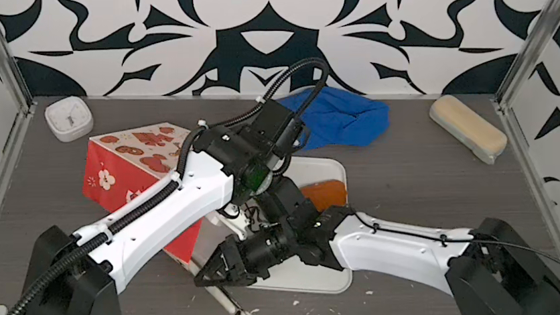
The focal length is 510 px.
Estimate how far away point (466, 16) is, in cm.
110.7
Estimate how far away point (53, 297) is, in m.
0.499
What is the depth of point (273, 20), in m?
1.105
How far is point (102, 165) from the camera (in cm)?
88.4
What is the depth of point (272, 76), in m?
1.225
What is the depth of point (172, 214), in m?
0.529
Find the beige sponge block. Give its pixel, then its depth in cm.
(487, 143), 111.4 cm
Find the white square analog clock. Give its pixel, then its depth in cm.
(70, 119), 114.3 cm
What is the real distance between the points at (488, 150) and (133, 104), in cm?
80.9
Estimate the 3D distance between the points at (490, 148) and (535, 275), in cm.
65.7
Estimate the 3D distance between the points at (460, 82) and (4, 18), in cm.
106.2
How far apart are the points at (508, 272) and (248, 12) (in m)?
0.749
